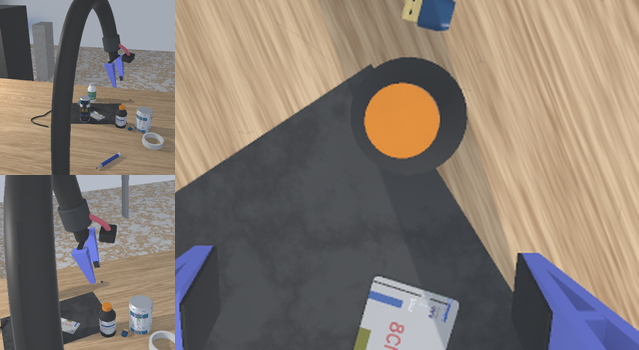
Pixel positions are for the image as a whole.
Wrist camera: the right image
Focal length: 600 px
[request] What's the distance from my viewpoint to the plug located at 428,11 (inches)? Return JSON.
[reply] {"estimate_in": 13.0}
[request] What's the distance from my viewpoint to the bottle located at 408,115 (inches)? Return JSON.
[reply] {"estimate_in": 9.5}
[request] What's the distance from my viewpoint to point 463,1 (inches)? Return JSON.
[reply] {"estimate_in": 13.4}
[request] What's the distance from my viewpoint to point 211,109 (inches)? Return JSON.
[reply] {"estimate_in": 14.3}
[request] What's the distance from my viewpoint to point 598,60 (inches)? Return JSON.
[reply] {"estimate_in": 13.4}
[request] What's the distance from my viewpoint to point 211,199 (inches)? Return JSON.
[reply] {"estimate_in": 14.6}
